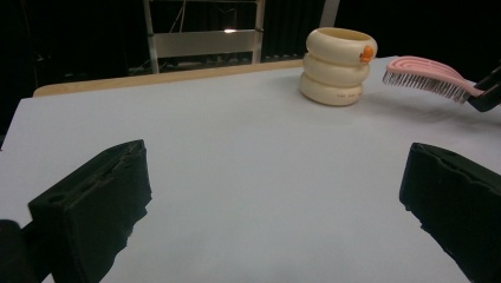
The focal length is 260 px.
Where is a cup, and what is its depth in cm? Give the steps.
Location: (342, 48)
Edges: (303, 60), (368, 72)
Size in the image = sqrt((368 - 303)**2 + (72 - 60)**2) = 66 px
Physical size ~ 9.7 cm
Distance from the camera = focal length * physical size / size in the image = 260 * 9.7 / 66 = 38.2 cm
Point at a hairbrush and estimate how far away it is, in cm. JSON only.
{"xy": [415, 72], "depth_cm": 35.8}
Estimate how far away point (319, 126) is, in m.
0.348
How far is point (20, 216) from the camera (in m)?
0.196
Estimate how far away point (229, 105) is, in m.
0.380
